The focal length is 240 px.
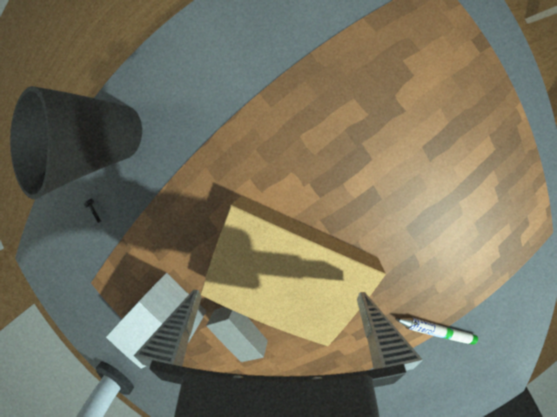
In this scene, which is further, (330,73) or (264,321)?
(264,321)

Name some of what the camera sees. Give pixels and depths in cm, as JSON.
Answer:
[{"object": "marker", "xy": [438, 330], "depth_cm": 18.3}, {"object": "bolt", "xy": [90, 205], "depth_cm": 19.9}, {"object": "box", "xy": [288, 273], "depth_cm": 16.4}, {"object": "cup", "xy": [70, 137], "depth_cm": 9.7}, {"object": "block", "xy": [238, 334], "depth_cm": 19.4}]

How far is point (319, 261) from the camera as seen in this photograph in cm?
15.8

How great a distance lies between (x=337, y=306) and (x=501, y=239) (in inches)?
6.91

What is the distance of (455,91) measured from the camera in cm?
13.3

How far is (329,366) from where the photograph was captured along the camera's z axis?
22.6cm

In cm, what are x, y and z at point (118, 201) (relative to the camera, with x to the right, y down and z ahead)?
(-15.6, -0.7, 20.0)

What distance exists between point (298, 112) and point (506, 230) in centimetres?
22.2

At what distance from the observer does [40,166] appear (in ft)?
0.37

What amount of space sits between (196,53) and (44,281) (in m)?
0.47

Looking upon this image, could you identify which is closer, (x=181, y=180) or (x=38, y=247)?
(x=181, y=180)

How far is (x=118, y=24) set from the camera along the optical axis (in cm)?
94.9

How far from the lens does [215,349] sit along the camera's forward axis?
240 millimetres

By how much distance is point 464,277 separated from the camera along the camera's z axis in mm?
175

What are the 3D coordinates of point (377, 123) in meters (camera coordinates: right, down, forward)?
(0.069, -0.059, 0.151)

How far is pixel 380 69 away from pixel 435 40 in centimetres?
5.8

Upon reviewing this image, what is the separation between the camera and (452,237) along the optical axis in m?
0.17
